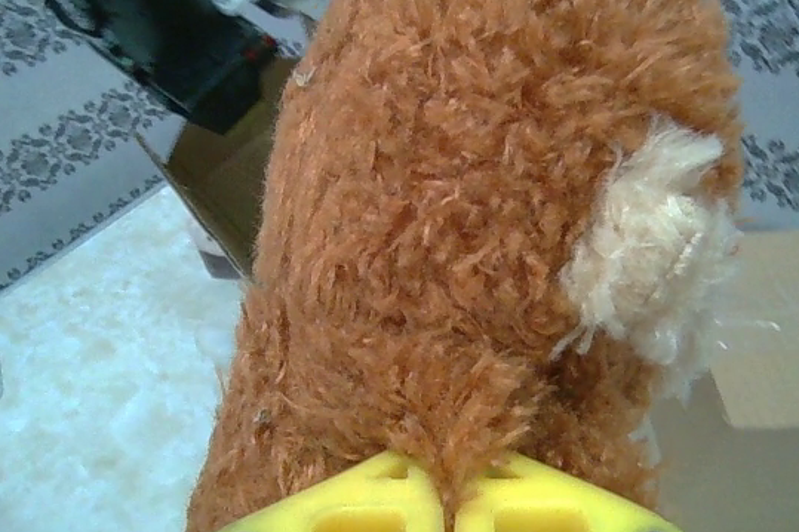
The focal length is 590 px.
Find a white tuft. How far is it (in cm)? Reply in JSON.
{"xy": [641, 276], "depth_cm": 8.3}
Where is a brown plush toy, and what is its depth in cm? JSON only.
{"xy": [497, 242], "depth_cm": 8.3}
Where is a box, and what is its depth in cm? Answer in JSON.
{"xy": [786, 446], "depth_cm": 29.0}
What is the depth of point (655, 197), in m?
0.084
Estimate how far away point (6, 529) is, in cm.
43.4
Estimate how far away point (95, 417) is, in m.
0.500
